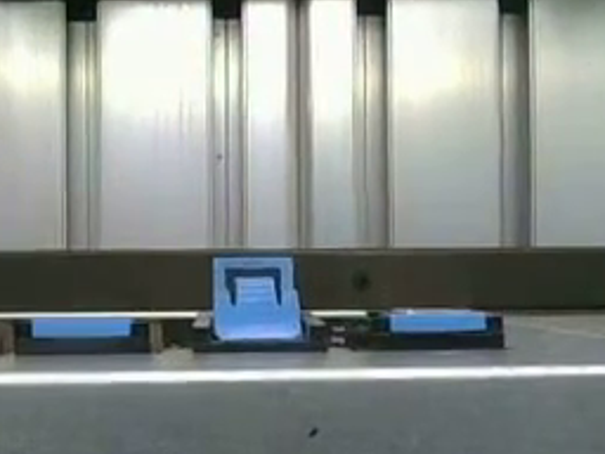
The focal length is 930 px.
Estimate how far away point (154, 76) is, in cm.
25.6
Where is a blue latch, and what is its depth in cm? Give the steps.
Pixel: (254, 284)
Endpoints: (213, 299), (298, 299)
Apparent size = 298 − 213 = 85 px
Physical size ≈ 1.1 cm
Distance = focal length × physical size / apparent size = 930 × 1.1 / 85 = 12.0 cm
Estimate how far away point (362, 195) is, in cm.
25.7
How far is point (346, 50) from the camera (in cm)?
25.8
